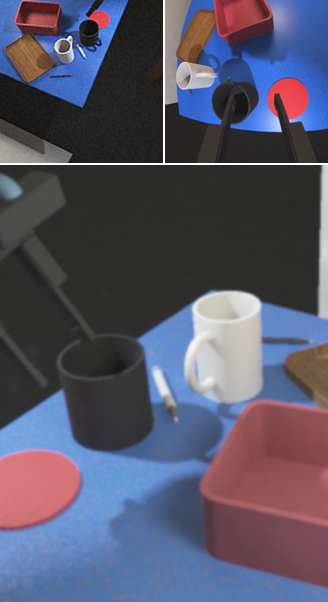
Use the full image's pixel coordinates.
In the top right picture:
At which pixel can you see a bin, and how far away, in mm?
(241, 17), 256 mm

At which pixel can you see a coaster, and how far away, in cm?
(289, 97), 21.8 cm

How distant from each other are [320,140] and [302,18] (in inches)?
49.23

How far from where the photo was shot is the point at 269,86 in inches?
9.34

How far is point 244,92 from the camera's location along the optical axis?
6.72 inches

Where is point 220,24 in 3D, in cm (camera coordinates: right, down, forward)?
(-7.0, -14.8, 22.7)

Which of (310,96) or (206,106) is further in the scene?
(206,106)

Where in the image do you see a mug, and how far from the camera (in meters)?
(194, 79), 0.208 meters

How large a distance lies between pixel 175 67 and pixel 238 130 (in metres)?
0.93

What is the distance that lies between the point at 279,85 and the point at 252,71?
0.08 m

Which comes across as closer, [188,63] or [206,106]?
[188,63]

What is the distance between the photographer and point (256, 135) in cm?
101.5

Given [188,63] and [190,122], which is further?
[190,122]

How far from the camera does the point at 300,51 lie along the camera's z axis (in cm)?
21.2

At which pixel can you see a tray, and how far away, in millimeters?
(197,36), 308 millimeters

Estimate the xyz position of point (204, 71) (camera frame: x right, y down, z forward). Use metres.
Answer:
(-0.109, -0.025, 0.241)

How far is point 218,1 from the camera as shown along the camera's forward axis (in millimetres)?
241

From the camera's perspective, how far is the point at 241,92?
0.26 metres

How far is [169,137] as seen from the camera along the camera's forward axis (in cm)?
167.4

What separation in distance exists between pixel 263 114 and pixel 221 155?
0.615 ft

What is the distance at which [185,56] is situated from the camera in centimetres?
32.6
